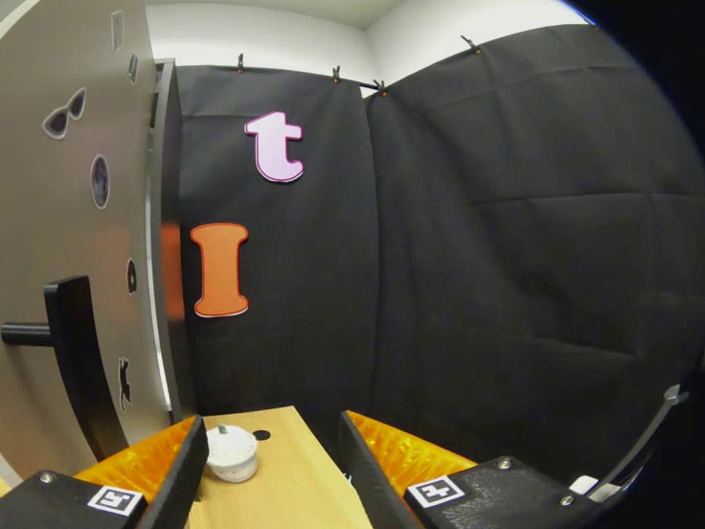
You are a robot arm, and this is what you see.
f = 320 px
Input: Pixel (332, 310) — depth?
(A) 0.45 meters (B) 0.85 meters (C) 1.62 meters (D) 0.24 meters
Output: (B)
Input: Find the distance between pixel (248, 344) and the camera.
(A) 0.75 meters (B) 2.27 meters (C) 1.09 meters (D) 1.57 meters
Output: (A)
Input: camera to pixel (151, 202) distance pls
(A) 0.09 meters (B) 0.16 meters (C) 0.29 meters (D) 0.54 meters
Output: (C)
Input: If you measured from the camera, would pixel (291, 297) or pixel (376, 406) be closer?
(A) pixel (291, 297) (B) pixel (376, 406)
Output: (A)
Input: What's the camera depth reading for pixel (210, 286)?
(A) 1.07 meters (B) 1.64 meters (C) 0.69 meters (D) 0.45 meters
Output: (C)
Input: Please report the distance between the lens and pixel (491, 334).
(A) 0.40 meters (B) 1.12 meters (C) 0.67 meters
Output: (C)
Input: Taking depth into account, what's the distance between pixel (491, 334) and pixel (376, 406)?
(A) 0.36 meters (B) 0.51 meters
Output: (B)
